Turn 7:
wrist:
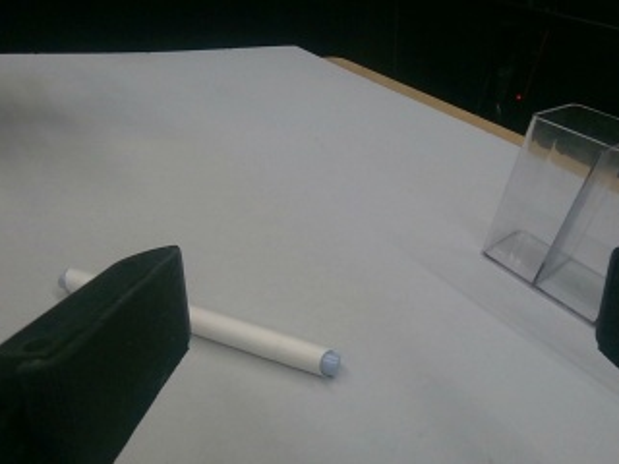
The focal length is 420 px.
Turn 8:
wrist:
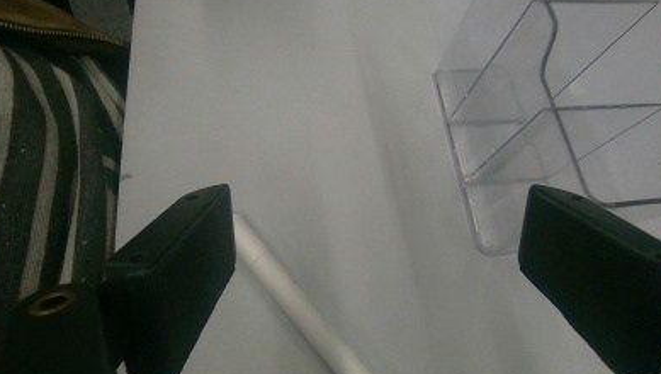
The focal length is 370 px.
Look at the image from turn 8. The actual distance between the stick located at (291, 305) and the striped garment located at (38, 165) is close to 0.158 metres.
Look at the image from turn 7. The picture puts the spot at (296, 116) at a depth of 0.470 metres.
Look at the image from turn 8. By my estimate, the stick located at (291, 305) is 0.173 metres from the camera.
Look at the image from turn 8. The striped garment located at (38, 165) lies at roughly 0.202 metres from the camera.
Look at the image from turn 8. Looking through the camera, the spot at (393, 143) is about 0.226 metres away.
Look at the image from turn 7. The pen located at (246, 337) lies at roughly 0.198 metres from the camera.
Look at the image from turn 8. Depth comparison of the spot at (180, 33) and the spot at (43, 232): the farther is the spot at (180, 33).
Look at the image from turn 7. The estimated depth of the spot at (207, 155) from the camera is 0.370 metres.
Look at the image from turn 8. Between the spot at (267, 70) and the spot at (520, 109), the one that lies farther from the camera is the spot at (267, 70).
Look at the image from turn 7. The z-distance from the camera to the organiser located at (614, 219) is 0.210 metres.
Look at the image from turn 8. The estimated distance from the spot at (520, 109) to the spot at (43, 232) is 0.243 metres.
